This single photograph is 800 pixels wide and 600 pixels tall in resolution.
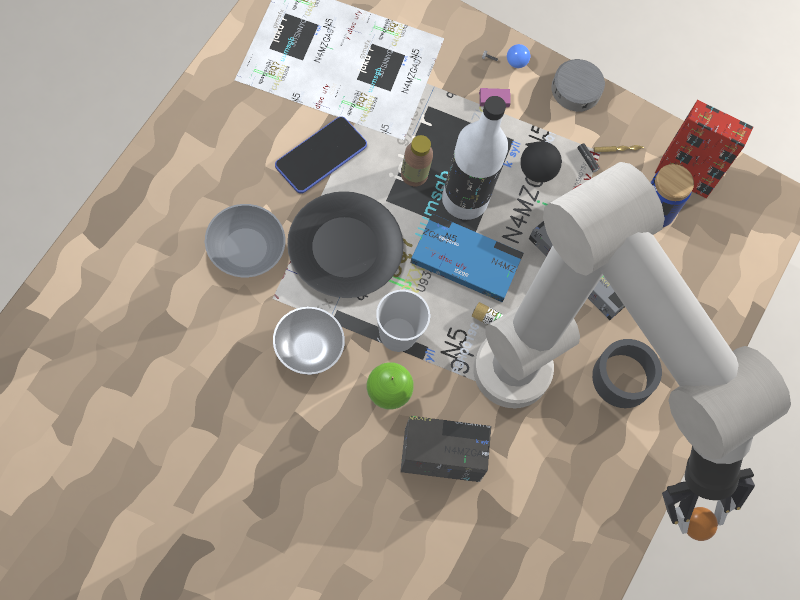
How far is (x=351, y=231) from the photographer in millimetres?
2010

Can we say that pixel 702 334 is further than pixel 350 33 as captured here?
No

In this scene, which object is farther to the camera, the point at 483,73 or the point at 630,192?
the point at 483,73

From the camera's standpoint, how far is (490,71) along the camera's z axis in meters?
2.145

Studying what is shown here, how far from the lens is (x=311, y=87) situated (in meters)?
2.101

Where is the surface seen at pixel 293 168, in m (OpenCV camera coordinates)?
(-0.171, -0.211, 2.036)

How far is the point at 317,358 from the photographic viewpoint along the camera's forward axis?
1.930 m

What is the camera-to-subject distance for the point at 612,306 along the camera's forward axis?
6.461 feet

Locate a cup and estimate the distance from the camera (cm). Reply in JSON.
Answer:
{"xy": [402, 319], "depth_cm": 196.5}

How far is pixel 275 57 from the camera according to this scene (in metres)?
2.115

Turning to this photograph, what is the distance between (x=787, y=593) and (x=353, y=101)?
4.484ft

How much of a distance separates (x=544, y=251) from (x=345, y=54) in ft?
1.562

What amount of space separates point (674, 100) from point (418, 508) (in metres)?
1.506

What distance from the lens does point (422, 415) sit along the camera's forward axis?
1.917 meters

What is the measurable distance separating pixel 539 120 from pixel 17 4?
4.682ft

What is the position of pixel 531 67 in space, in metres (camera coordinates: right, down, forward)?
(0.223, -0.394, 2.155)

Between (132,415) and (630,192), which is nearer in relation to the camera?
(630,192)

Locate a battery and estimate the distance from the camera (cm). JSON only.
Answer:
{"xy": [588, 157], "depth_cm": 208.7}

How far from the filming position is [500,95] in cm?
211.2
